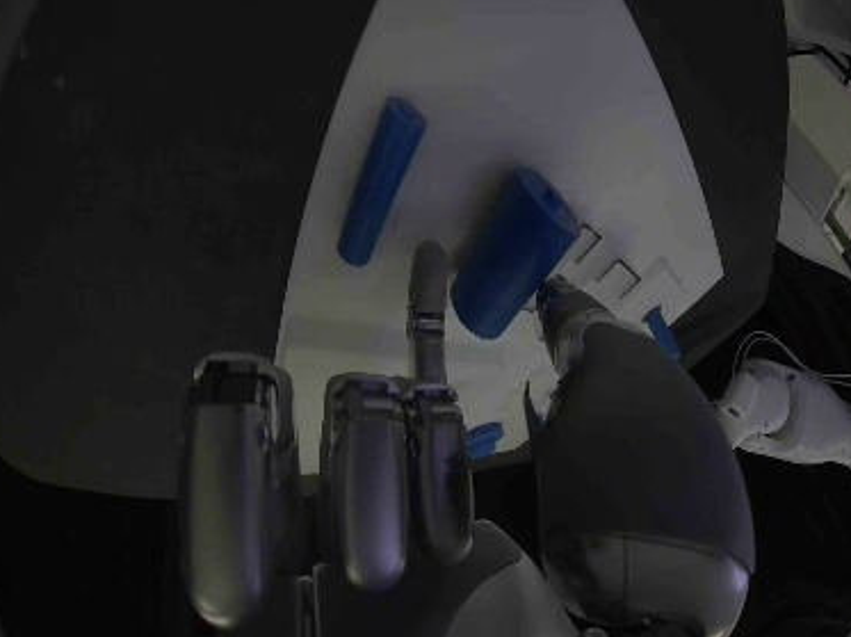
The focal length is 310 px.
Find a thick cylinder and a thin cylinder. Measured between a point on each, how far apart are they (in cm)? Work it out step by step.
Thick cylinder: at (512, 252), depth: about 11.7 cm
Thin cylinder: at (384, 179), depth: about 9.1 cm
Offset across the image: about 4.6 cm
Depth offset = 11.7 - 9.1 = 2.6 cm
Distance = sqrt(offset across the image^2 + depth offset^2) = sqrt(4.6^2 + 2.6^2) = 5.3 cm
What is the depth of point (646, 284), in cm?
21.3
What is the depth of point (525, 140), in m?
0.110
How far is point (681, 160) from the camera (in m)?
0.135
